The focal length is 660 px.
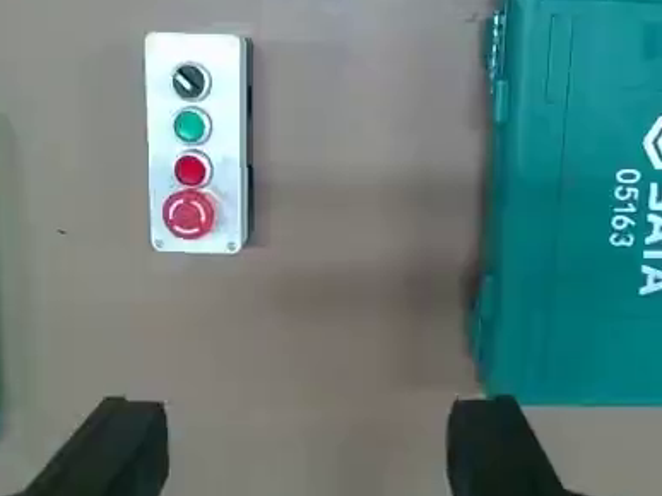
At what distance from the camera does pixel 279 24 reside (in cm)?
53.9

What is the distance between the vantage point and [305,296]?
0.606 meters

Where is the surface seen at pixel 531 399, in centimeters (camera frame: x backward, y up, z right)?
(-54.2, -12.3, 16.3)

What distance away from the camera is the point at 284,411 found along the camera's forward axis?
2.098 feet

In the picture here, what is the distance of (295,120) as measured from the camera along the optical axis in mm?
561

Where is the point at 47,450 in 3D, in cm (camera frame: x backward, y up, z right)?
(-66.3, -19.6, -27.5)

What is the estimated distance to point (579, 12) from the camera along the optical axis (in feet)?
1.506

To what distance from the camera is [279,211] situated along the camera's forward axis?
584mm

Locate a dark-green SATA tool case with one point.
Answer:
(659, 195)

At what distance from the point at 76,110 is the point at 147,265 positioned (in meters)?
0.150

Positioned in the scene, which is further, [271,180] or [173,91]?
[271,180]

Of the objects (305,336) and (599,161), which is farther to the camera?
(305,336)

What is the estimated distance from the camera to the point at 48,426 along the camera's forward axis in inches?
25.82

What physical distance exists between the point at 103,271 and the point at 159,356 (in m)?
0.095

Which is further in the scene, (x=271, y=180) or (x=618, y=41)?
(x=271, y=180)

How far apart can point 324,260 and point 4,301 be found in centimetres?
29.9

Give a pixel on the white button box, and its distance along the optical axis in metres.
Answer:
(197,142), 0.498 metres

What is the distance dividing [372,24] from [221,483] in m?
0.455

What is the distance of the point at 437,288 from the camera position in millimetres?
597
